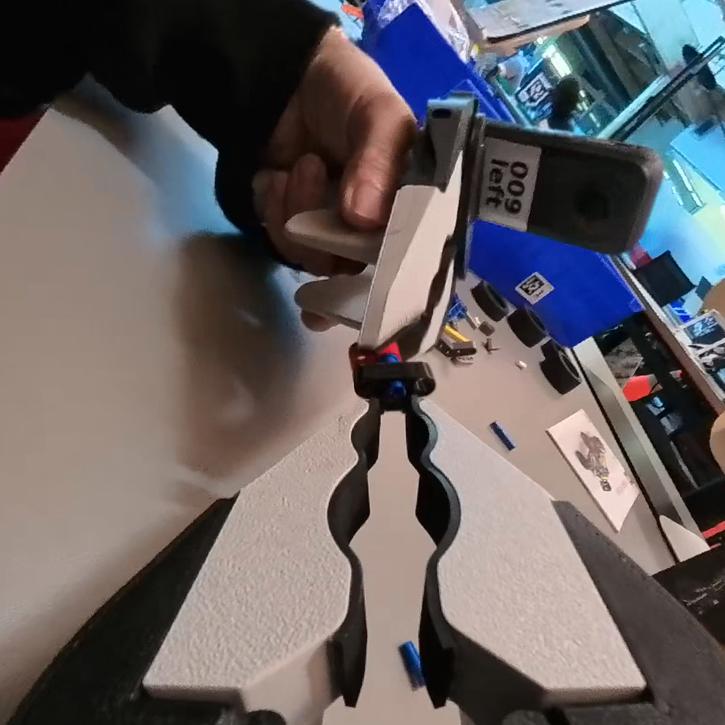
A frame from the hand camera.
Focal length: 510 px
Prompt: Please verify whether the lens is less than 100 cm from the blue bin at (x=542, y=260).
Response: yep

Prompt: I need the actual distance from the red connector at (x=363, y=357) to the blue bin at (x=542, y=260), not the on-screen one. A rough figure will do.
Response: Best guess: 47 cm.

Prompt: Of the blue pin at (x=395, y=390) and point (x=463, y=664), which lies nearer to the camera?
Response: That would be point (x=463, y=664).

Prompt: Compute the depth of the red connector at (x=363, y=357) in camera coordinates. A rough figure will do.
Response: Estimated at 16 cm.

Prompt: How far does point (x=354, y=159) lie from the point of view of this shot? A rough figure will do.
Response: I'd say 20 cm.

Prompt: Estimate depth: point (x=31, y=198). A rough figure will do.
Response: Its depth is about 20 cm.

